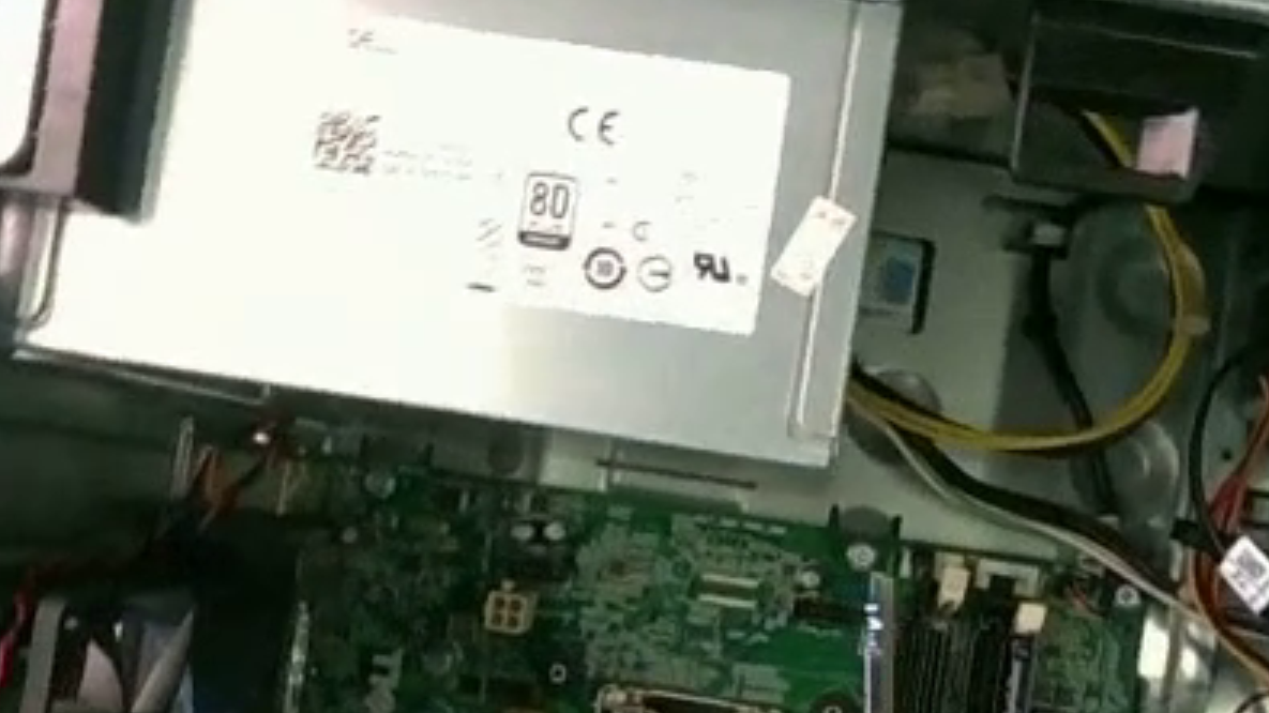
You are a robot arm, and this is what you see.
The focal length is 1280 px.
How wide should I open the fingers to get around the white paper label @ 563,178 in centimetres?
Around 4.2 cm across.
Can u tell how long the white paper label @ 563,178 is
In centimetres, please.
Around 7.6 cm, longest side.
